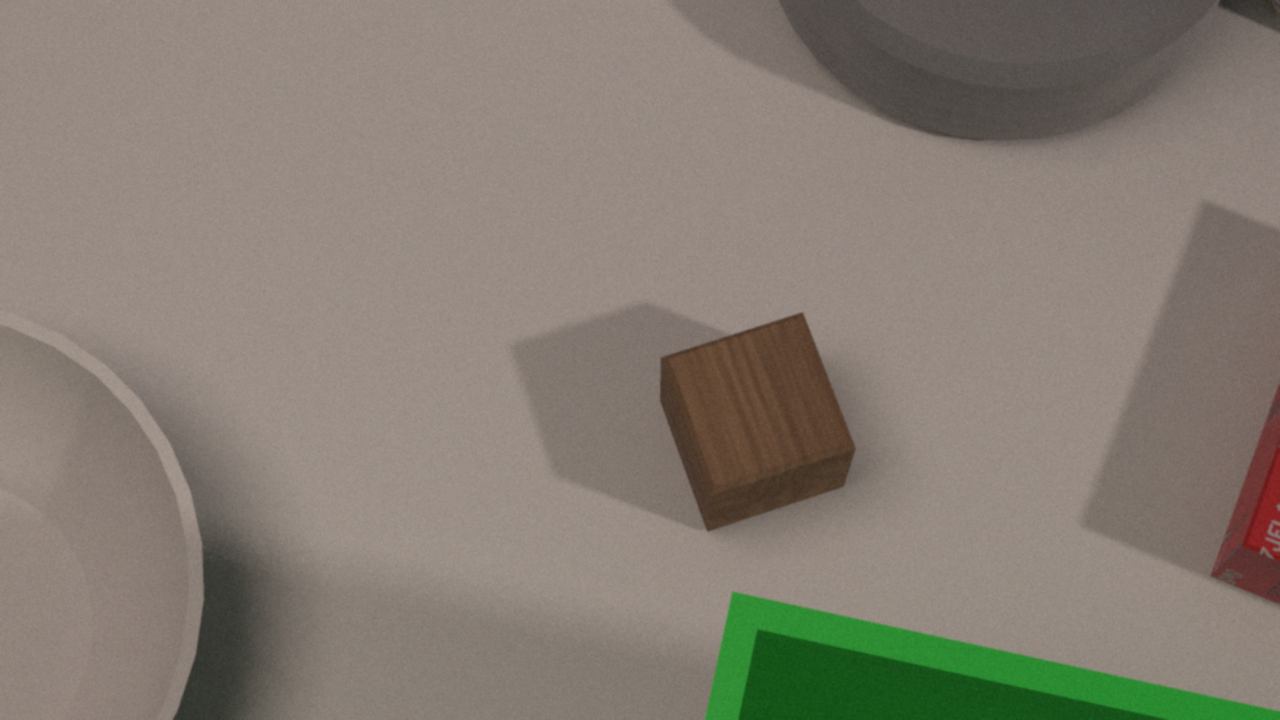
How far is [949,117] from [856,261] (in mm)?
39

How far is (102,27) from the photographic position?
518 millimetres

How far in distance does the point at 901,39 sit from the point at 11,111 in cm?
20.9

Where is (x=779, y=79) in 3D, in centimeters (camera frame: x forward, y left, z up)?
(51.3, -3.3, 6.7)

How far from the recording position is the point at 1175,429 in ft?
1.588

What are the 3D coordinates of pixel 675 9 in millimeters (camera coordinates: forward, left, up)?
(519, -9, 84)

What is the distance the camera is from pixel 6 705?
1.511 ft

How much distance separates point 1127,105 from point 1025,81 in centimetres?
3.9

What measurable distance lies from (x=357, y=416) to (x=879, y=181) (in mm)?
132

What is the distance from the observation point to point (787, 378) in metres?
0.454

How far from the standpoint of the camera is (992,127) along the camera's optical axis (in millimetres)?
497

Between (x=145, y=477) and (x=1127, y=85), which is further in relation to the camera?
(x=1127, y=85)

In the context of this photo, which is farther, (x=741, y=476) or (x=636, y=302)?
(x=636, y=302)

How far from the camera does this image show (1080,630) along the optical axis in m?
0.469

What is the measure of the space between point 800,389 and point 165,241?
15.4 cm

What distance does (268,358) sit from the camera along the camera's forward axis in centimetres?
49.0

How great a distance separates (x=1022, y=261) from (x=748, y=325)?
0.214 ft

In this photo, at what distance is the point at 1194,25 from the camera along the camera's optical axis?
484mm

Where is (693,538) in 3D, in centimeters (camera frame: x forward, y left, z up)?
(47.6, -1.2, -3.9)

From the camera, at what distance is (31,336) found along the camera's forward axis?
0.453 m
